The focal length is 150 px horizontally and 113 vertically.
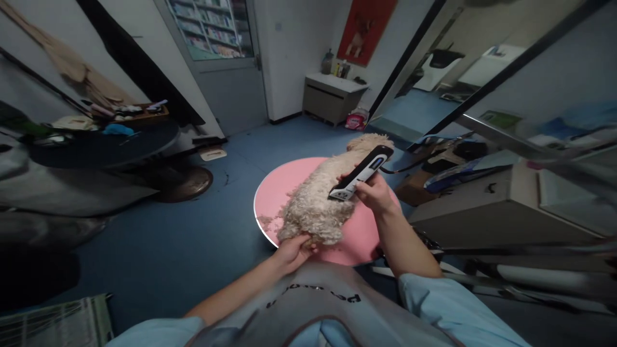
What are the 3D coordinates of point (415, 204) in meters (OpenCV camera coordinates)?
(1.166, 0.397, 1.585)

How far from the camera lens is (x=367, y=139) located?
605 millimetres

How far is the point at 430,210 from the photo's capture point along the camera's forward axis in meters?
1.326

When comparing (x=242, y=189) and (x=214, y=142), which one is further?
(x=214, y=142)

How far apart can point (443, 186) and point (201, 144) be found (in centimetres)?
270.4

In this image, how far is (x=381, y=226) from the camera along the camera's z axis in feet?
1.086

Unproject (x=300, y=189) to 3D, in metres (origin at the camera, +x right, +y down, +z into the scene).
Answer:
(-0.010, 0.044, 0.387)

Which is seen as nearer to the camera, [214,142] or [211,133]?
[211,133]

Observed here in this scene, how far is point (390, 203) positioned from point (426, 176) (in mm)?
1742

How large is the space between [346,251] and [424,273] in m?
0.342

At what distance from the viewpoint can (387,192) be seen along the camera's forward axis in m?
0.306

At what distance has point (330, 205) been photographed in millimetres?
334

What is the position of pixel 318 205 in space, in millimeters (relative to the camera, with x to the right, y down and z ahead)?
(31, 84, 328)

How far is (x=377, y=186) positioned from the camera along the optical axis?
0.988 feet

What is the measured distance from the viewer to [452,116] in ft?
5.645

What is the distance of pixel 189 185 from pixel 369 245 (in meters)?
1.806

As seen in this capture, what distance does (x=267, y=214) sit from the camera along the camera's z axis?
664mm

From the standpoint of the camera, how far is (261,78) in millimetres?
1754

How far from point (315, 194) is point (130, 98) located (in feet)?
5.260

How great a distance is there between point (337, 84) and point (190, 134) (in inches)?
77.98
